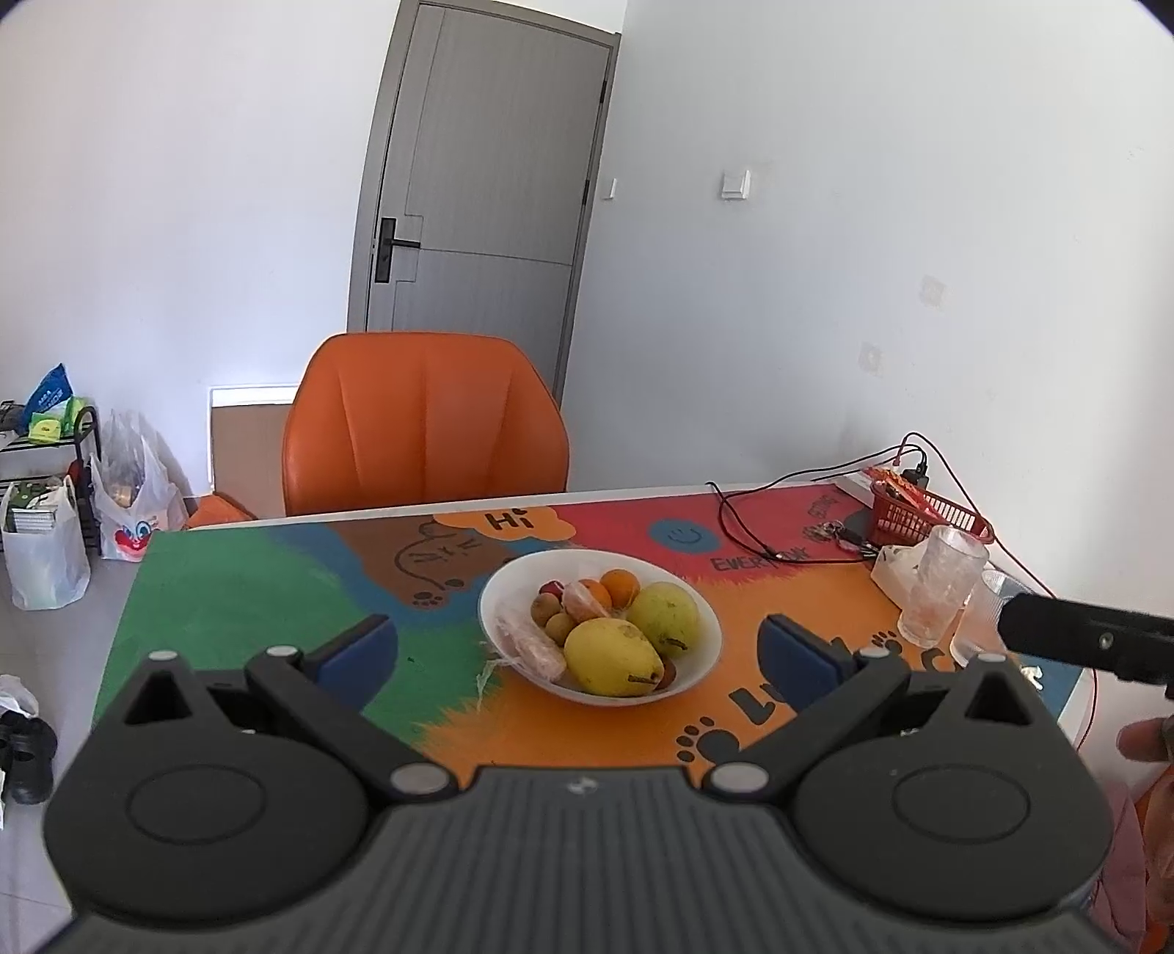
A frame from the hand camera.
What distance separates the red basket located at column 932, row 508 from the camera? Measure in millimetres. Around 697 mm
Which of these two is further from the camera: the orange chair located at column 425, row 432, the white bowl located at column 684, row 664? The orange chair
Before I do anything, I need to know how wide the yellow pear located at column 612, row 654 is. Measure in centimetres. Around 6.9 cm
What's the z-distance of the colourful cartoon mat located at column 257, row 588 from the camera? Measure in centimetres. Around 44.0 cm
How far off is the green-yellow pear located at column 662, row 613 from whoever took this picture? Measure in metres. Around 0.417 m
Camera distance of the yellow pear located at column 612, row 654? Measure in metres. Around 0.362 m
